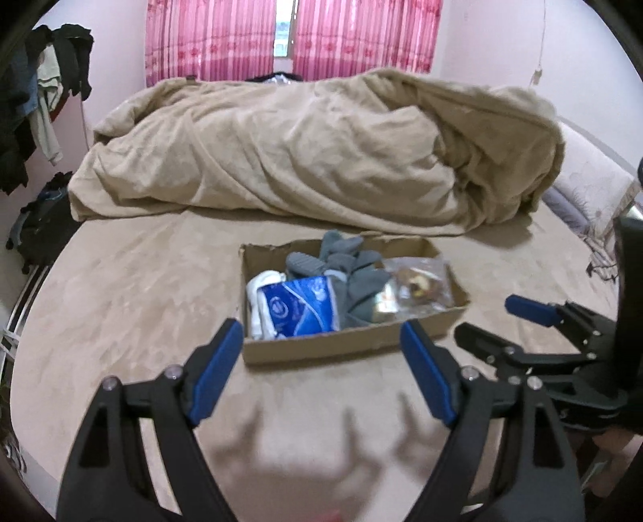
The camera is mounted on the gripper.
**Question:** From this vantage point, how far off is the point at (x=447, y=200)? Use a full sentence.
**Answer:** In this image, the depth of the point at (x=447, y=200) is roughly 43.0 cm.

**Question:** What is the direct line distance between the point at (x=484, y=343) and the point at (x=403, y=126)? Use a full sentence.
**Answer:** The vector from the point at (x=484, y=343) to the point at (x=403, y=126) has a length of 38.5 cm.

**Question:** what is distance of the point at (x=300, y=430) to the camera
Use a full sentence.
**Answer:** The point at (x=300, y=430) appears at a camera distance of 19.5 cm.

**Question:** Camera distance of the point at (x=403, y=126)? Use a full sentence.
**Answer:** Relative to the camera, the point at (x=403, y=126) sits at a depth of 37.3 cm.

